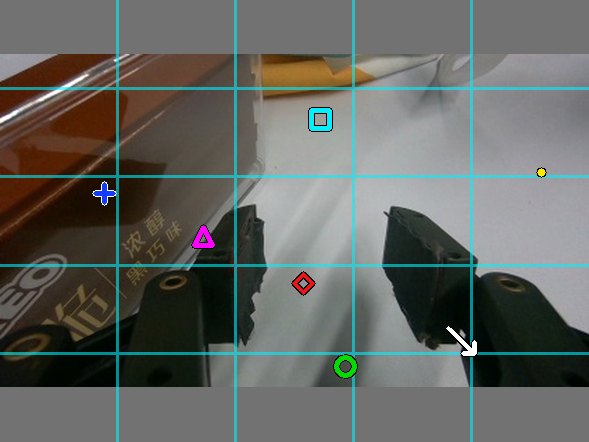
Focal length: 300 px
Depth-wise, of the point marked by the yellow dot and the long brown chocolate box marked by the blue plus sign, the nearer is the long brown chocolate box marked by the blue plus sign.
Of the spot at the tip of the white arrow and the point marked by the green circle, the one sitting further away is the point marked by the green circle.
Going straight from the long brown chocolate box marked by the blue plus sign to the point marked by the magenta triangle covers 0.046 m.
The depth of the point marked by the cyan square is 0.182 m.
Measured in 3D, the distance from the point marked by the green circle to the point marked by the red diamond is 0.034 m.
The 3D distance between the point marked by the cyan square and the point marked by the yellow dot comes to 0.126 m.
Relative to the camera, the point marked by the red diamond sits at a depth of 0.122 m.
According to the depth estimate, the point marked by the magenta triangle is 0.118 m from the camera.
